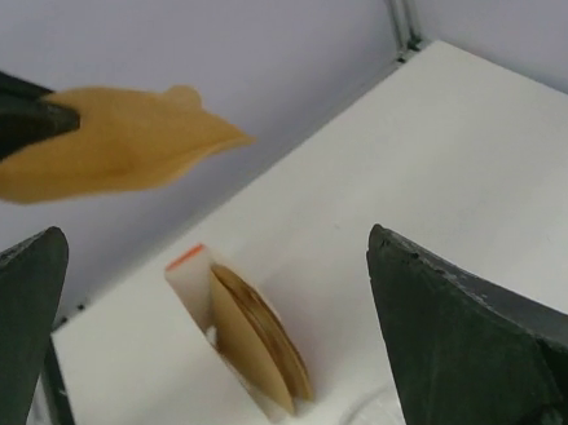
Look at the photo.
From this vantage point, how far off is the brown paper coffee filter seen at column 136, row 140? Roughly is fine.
24 centimetres.
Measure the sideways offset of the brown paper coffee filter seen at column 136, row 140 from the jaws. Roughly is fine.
Left 4 centimetres.
